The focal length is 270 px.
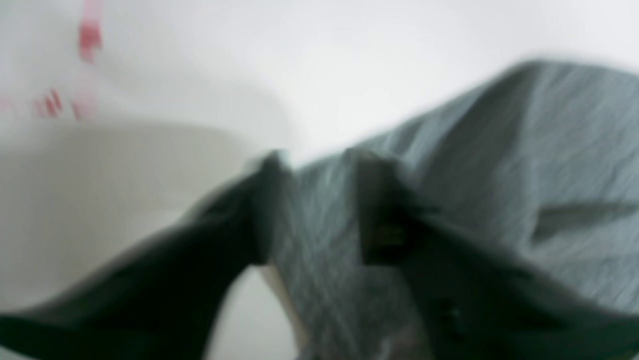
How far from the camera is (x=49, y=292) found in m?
0.122

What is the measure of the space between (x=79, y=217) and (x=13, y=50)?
0.262ft

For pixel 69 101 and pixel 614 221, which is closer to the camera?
pixel 69 101

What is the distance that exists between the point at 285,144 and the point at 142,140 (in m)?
0.068

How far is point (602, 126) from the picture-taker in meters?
0.178

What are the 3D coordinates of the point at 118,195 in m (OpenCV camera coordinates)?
(-0.098, 0.006, 0.127)

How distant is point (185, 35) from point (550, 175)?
0.746 feet

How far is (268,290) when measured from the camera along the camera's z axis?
14.0 cm

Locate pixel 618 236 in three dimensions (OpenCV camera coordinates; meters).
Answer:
(0.201, 0.037, 0.181)

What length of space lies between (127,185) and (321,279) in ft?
0.346

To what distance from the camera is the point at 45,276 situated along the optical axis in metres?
0.122

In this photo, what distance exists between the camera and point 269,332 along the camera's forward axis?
143 millimetres

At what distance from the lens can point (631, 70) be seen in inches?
7.46

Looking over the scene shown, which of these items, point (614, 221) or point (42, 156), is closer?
point (42, 156)

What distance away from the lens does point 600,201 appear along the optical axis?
180 mm

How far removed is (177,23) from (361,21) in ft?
0.311

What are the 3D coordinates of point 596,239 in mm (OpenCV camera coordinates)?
(183, 38, 180)

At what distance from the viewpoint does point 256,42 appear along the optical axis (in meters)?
0.139

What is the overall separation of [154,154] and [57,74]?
0.054 metres

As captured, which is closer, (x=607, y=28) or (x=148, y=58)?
(x=148, y=58)

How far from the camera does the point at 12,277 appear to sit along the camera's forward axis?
0.390ft
